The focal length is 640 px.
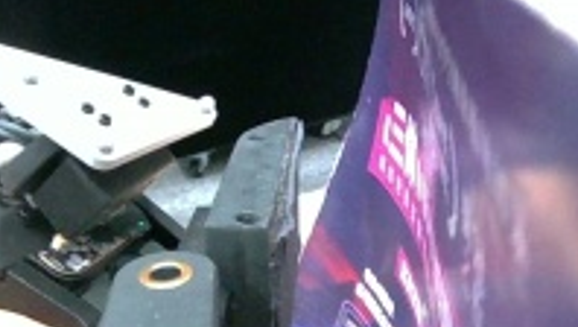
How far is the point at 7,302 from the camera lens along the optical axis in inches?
8.66

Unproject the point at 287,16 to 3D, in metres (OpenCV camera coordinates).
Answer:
(-0.001, -0.337, 1.437)

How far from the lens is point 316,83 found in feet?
5.152

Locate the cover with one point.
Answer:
(477, 264)

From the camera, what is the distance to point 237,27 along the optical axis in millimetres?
1404

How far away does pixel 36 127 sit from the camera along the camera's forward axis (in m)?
0.219

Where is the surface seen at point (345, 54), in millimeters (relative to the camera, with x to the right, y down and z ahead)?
(143, -272, 1559)

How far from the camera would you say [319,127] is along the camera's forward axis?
170.2 centimetres

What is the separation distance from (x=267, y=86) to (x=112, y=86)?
1.313 metres

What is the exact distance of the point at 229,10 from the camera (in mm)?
1376

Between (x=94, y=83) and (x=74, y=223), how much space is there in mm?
47

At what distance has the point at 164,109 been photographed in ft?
0.720

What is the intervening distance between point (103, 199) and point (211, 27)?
1218 mm

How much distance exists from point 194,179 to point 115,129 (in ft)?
4.865

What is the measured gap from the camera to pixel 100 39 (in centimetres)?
129.9
